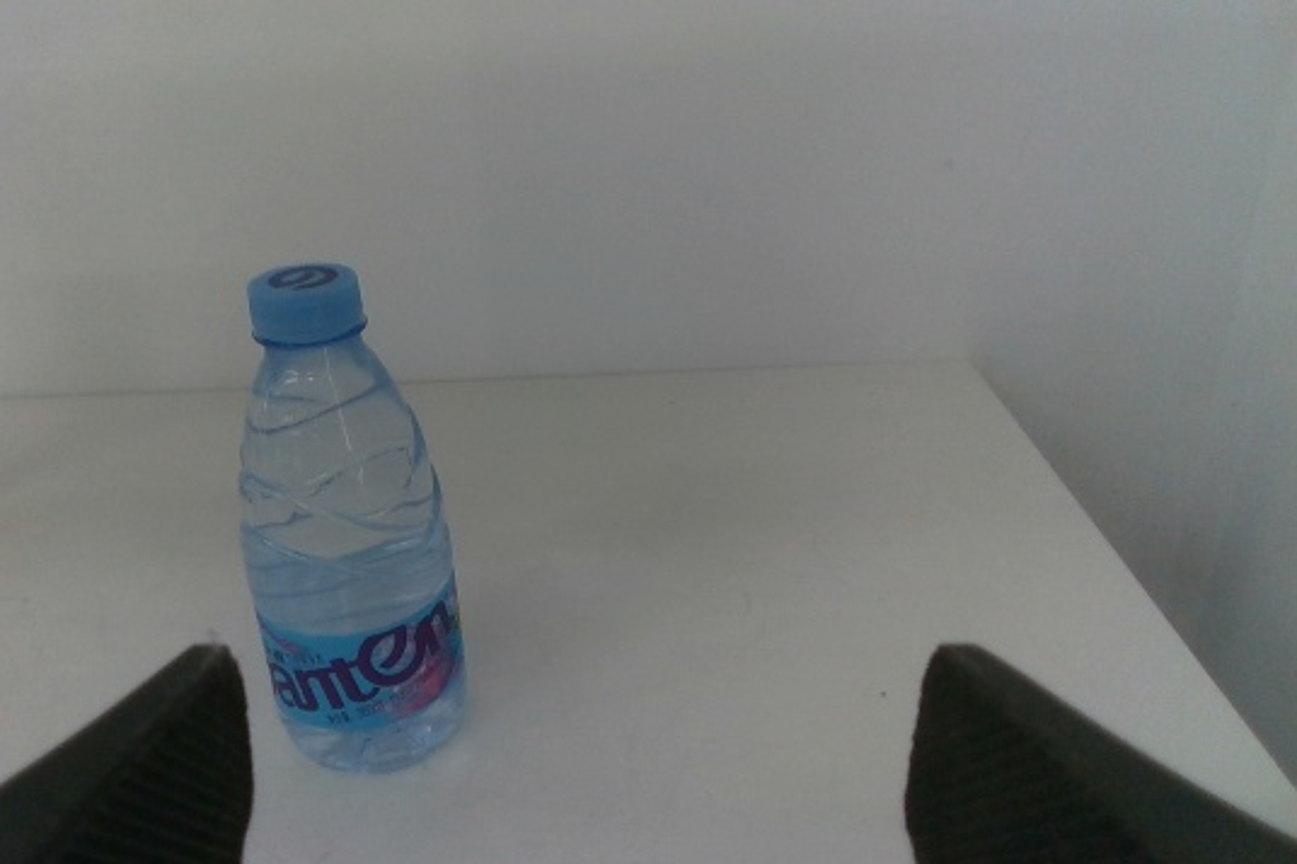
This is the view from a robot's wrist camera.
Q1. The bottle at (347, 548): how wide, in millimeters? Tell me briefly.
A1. A gripper closing on the bottle at (347, 548) needs an opening of about 62 mm.

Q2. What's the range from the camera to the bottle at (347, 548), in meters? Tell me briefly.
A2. The camera sees the bottle at (347, 548) at a depth of 0.326 m.

